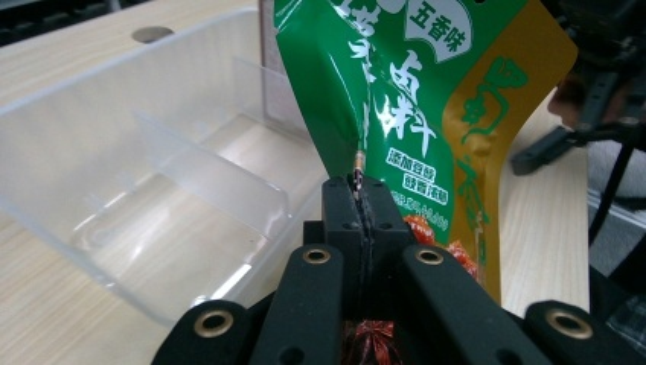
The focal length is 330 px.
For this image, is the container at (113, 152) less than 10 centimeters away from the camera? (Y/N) N
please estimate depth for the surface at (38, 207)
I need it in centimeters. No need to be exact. About 20 centimeters
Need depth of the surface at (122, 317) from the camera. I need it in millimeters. About 192 millimeters
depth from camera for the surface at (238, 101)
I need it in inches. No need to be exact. About 12 inches
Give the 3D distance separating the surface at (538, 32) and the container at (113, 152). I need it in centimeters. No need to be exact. About 26 centimeters
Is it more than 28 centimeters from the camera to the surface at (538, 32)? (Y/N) N
